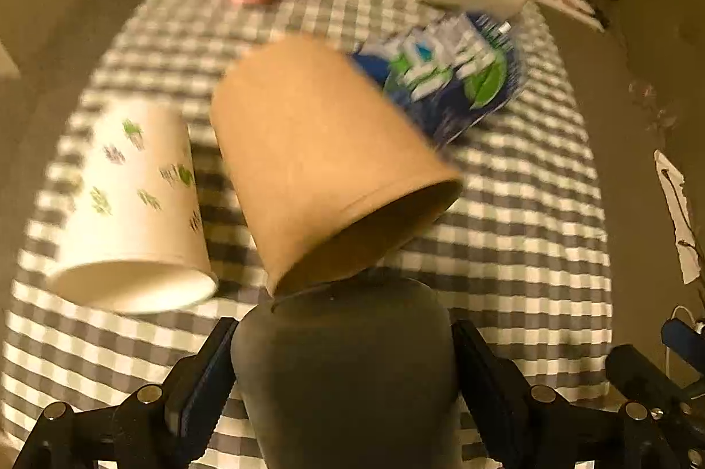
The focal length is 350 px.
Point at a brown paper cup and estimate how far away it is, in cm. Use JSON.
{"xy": [324, 162], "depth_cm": 10.6}
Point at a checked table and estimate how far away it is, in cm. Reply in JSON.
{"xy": [530, 208], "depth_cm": 20.4}
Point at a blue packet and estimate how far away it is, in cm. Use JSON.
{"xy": [450, 71], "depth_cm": 14.5}
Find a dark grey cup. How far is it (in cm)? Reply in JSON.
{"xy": [353, 420], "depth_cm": 8.0}
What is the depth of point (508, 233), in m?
0.20
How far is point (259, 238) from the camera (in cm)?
11.8
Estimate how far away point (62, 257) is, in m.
0.09
